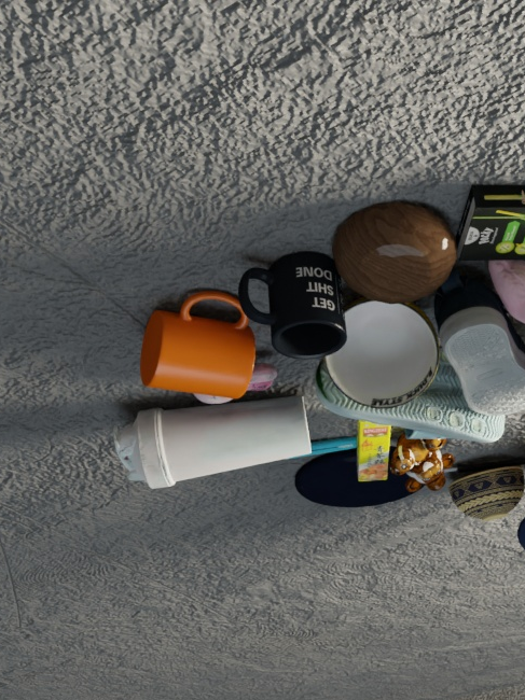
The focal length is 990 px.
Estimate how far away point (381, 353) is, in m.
0.987
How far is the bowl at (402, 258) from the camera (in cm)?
91.7
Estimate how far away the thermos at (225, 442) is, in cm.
117.2
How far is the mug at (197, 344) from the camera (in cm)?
99.6
